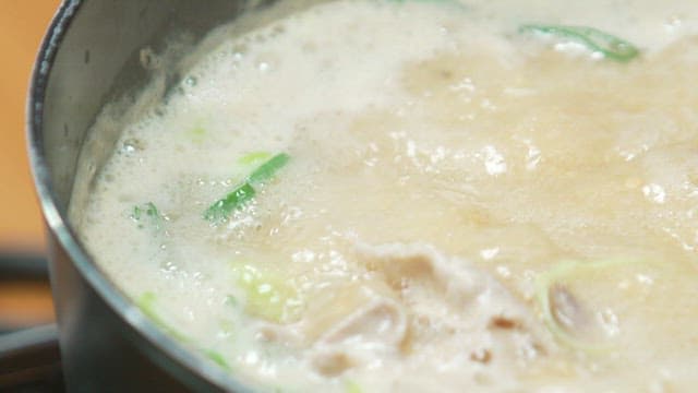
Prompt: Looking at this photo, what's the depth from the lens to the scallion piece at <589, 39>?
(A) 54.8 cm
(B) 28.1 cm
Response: A

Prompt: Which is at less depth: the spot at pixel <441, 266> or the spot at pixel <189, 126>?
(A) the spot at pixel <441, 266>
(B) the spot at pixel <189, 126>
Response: A

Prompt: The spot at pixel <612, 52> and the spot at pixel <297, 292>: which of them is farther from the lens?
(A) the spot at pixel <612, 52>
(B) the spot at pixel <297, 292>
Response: A

